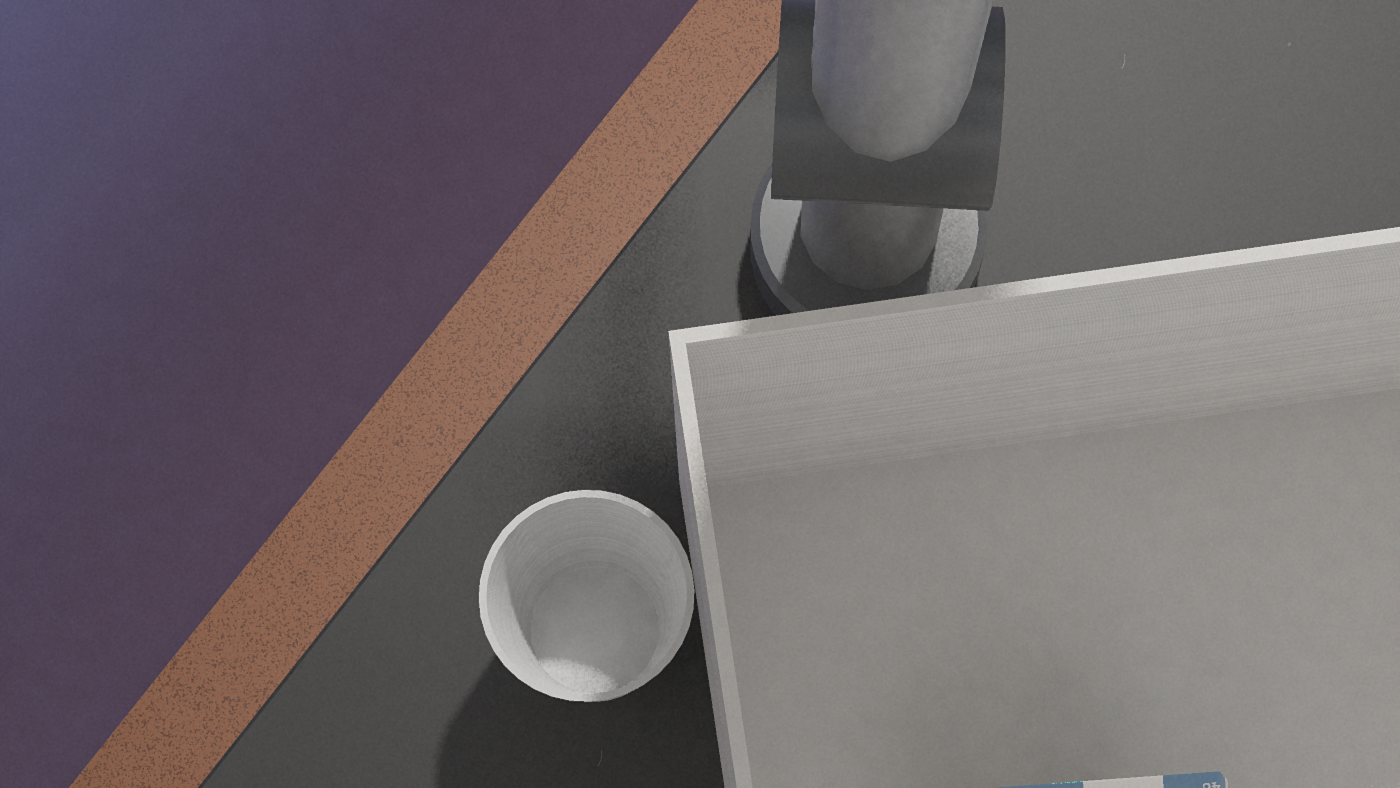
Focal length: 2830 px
The spot at (333, 553) farther than the spot at (887, 727) by?
A: 1.79 metres B: 0.72 metres C: 2.83 metres D: 1.14 metres
B
Could you check which is nearer to the camera, the spot at (227, 385) or the cup at (586, 595)?
A: the cup at (586, 595) B: the spot at (227, 385)
A
What distance separates the spot at (743, 640) from the camera?
A: 0.32 metres B: 1.20 metres C: 0.50 metres D: 0.77 metres
B
